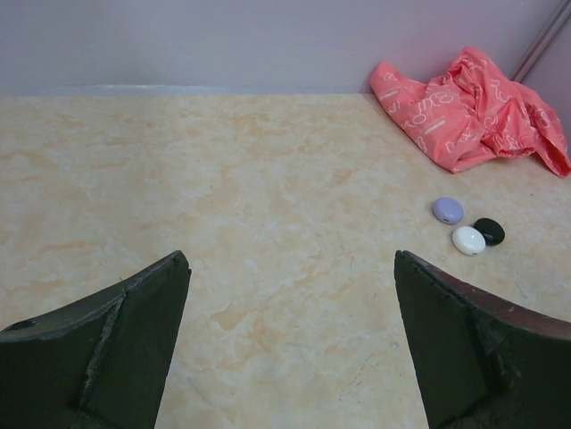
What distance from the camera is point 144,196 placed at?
1.621ft

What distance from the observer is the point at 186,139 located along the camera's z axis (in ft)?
1.918

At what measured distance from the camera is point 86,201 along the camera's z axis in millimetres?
470

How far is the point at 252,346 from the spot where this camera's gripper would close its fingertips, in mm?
273

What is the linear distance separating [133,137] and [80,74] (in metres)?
0.170

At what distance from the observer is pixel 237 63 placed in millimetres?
674

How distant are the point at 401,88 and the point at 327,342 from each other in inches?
21.76

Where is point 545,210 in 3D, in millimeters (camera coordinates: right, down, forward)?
(473, -8, 638)

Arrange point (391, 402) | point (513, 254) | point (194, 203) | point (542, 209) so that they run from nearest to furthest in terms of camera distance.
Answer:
point (391, 402), point (194, 203), point (513, 254), point (542, 209)

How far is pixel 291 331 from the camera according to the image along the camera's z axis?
16.00 inches

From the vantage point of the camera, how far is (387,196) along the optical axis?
584 mm

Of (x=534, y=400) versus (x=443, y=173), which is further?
(x=443, y=173)

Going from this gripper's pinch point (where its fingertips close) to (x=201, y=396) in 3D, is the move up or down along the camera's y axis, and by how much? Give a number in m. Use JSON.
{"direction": "down", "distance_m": 0.162}

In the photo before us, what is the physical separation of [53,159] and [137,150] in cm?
11.7

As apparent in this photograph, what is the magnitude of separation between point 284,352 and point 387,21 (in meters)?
0.651

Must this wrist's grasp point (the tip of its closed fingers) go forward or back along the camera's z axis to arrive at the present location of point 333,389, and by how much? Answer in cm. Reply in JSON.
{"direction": "forward", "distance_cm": 22.3}

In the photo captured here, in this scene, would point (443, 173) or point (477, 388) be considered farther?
point (443, 173)

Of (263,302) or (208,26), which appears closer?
(263,302)

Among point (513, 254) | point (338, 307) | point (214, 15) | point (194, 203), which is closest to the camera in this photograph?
point (338, 307)

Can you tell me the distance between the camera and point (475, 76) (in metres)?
0.699

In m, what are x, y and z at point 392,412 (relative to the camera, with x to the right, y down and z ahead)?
(0.109, 0.210, 0.368)

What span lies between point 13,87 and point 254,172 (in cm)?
44.0

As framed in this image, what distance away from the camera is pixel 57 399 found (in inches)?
2.65

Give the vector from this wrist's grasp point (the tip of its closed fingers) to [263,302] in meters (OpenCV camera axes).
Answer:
(-0.033, 0.087, 0.273)

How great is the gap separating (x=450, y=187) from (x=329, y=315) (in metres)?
0.361

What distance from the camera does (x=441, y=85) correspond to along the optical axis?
72.8 cm

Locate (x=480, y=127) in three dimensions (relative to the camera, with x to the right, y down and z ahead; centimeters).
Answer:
(36.2, -16.6, 65.7)
